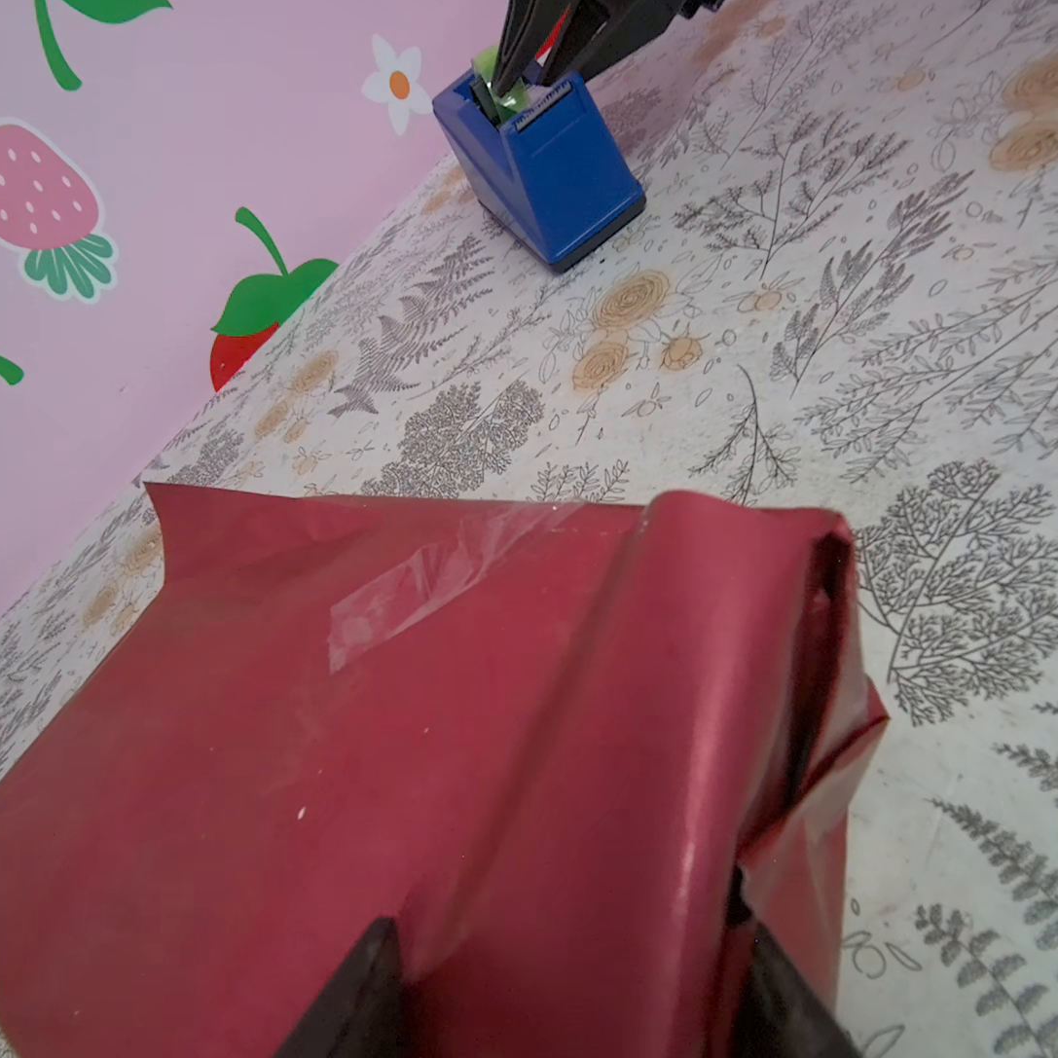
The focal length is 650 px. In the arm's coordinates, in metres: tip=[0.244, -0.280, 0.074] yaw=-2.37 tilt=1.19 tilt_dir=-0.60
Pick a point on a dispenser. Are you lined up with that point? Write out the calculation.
Dispenser: pixel (553, 180)
Going straight down, the gripper lands at: (565, 958)
Gap right in the picture ≈ -0.018 m
Gap up in the picture ≈ 0.334 m
Picture right, in the arm's axes = (cos(yaw), sin(yaw)) = (cos(-2.37), sin(-2.37)) = (-0.717, -0.697)
Picture up, in the arm's axes = (-sin(yaw), cos(yaw)) = (0.697, -0.717)
Move = gap right · picture right + gap up · picture up = -0.018 · (-0.717, -0.697) + 0.334 · (0.697, -0.717) = (0.246, -0.227) m
New position = tip + move = (0.244, -0.280) + (0.246, -0.227) = (0.490, -0.507) m
Distance to move = √(0.246² + (-0.227)²) = 0.335 m
Lined up (within 0.02 m)? 0.335 ≥ 0.02, so no
